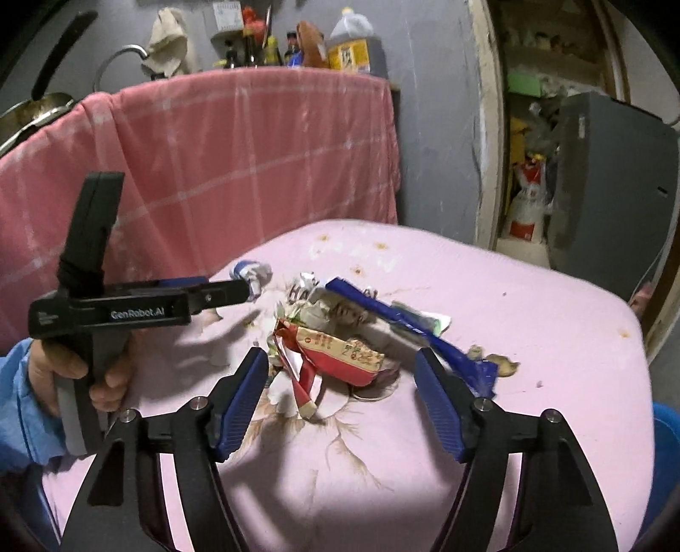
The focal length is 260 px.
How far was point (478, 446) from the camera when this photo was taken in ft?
0.18

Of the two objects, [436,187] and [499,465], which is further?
[436,187]

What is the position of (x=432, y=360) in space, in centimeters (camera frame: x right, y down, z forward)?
(4.0, 3.2, 10.1)

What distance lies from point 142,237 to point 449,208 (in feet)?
2.17

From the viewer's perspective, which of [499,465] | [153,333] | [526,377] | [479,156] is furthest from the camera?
[479,156]

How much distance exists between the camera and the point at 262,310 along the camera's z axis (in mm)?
212

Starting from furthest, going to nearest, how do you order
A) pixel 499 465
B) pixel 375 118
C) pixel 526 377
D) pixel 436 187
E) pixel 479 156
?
1. pixel 436 187
2. pixel 479 156
3. pixel 375 118
4. pixel 526 377
5. pixel 499 465

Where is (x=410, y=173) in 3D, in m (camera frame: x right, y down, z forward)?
(0.195, -0.293, 0.633)

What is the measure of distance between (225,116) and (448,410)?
0.34m

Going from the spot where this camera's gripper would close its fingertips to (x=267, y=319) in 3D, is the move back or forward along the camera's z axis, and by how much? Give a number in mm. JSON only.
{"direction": "forward", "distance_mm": 74}

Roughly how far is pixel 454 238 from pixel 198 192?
2.060 ft

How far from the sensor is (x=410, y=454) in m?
0.10

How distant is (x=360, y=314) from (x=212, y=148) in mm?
246

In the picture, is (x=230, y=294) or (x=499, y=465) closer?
(x=499, y=465)

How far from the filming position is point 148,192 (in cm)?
20.5

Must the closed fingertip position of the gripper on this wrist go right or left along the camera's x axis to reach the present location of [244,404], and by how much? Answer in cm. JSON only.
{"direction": "left", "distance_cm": 3.4}

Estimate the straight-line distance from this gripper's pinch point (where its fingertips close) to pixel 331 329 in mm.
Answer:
39

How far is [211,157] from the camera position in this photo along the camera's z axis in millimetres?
250

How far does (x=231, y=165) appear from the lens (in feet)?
0.91

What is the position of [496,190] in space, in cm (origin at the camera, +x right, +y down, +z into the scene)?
(39.7, -23.1, 53.4)

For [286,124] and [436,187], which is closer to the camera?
[286,124]

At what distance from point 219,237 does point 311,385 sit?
0.826ft

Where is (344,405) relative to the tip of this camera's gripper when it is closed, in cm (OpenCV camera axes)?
(0.3, 2.9, 0.0)

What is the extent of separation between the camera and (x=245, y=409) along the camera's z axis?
0.268 ft

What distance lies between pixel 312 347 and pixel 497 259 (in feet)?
0.76

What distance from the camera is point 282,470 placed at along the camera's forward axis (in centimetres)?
10.1

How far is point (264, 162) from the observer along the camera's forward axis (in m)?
0.31
